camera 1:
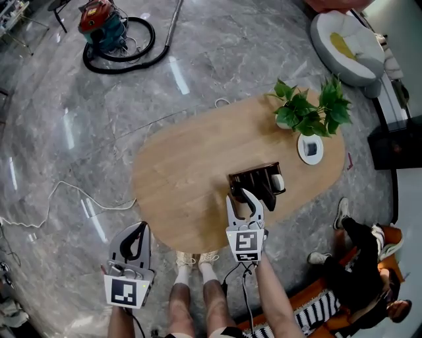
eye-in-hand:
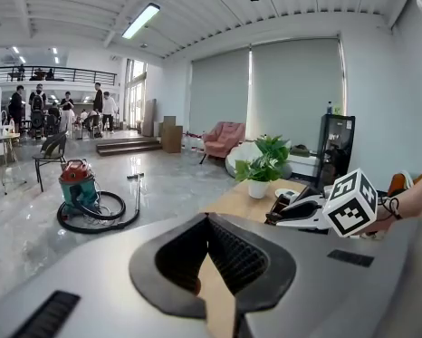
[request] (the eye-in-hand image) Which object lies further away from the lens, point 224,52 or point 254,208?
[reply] point 224,52
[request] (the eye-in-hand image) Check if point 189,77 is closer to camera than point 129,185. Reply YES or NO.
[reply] NO
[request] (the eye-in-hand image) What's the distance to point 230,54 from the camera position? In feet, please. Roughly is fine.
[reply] 8 ft
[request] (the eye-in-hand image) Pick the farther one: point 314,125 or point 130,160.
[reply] point 130,160
